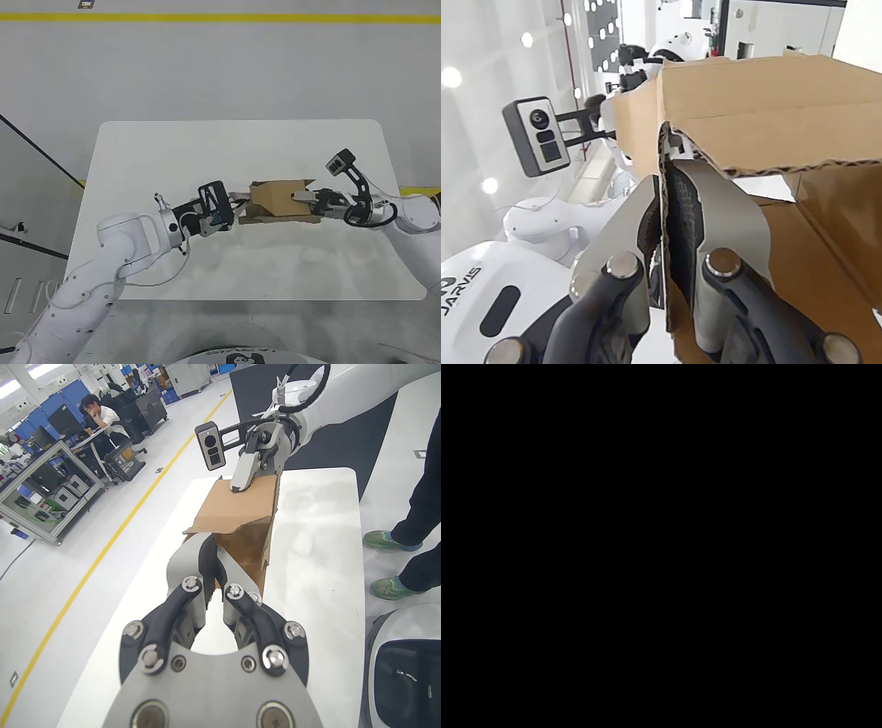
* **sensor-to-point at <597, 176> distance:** 6.4 metres
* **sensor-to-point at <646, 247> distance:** 0.1 metres
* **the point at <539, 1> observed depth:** 5.7 metres
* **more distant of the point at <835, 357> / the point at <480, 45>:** the point at <480, 45>
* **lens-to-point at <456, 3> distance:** 4.2 metres
